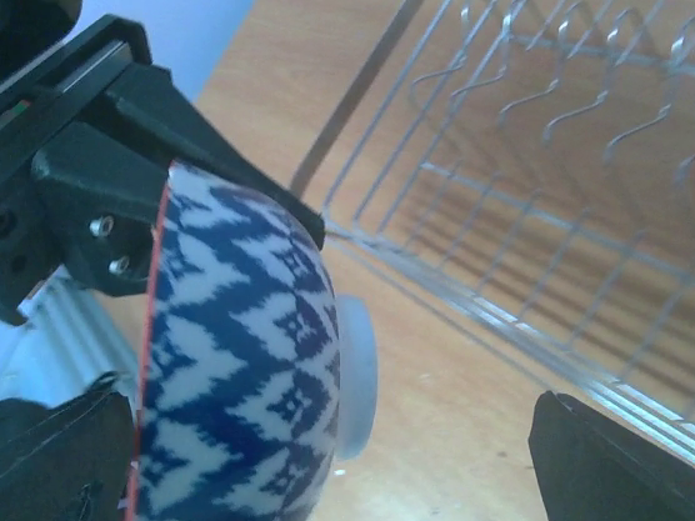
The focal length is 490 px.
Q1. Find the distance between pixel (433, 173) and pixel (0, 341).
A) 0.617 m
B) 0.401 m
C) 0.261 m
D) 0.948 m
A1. A)

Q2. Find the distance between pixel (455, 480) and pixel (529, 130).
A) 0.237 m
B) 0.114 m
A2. A)

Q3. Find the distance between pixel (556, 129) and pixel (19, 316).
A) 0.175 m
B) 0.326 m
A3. B)

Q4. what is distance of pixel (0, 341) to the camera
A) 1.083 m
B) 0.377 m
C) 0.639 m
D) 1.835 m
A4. C)

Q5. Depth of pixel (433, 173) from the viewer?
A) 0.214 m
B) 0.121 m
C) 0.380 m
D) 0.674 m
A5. C)

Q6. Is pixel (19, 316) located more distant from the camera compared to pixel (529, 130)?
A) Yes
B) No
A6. B)

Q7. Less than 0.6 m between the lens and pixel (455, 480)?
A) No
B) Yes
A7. B)

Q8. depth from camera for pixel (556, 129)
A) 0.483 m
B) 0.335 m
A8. B)

